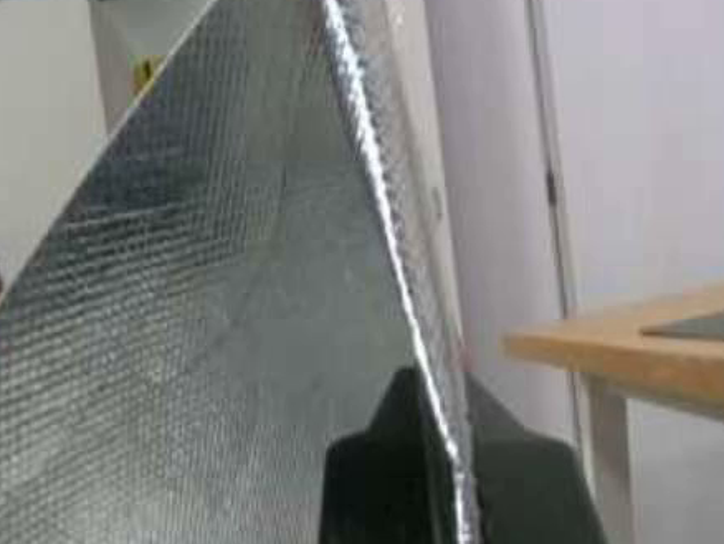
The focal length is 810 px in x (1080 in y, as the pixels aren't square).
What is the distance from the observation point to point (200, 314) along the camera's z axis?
0.16m

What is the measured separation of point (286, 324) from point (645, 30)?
137.7 cm

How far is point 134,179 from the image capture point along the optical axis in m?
0.15

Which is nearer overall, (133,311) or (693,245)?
(133,311)

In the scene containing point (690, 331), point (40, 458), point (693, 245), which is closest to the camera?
point (40, 458)

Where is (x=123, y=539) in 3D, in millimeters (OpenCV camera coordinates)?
(-48, 40, 158)

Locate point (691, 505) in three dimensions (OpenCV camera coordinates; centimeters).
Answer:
(59.0, 31.3, 139.9)

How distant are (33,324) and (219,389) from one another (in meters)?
0.04

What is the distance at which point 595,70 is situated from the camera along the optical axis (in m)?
1.40

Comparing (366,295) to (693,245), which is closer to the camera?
(366,295)

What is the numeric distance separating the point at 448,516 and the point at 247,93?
0.07 meters

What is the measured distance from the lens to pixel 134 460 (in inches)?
6.22

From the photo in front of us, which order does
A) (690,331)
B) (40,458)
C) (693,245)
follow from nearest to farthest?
(40,458), (690,331), (693,245)

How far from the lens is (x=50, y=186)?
3149 millimetres

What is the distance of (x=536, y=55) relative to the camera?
1.42 m

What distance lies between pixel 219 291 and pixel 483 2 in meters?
1.34

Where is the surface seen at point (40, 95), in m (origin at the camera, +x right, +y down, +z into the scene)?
(-1.241, -0.505, 3.180)

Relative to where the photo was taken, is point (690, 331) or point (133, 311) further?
point (690, 331)

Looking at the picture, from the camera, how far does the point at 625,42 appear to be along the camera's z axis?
1403 millimetres

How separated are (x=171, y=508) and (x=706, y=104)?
142.6 cm

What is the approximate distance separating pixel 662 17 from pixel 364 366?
1.39 m

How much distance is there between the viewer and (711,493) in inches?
55.21

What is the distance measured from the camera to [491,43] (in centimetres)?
143.5
